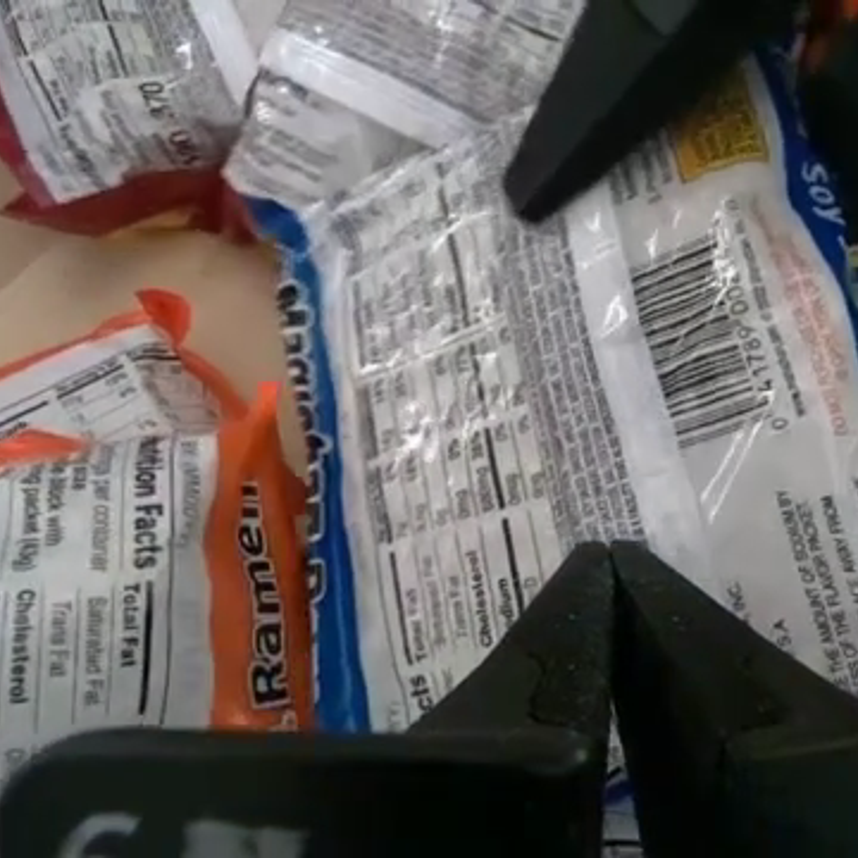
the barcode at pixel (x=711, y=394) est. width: 15 millimetres
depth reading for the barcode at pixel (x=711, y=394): 127 millimetres
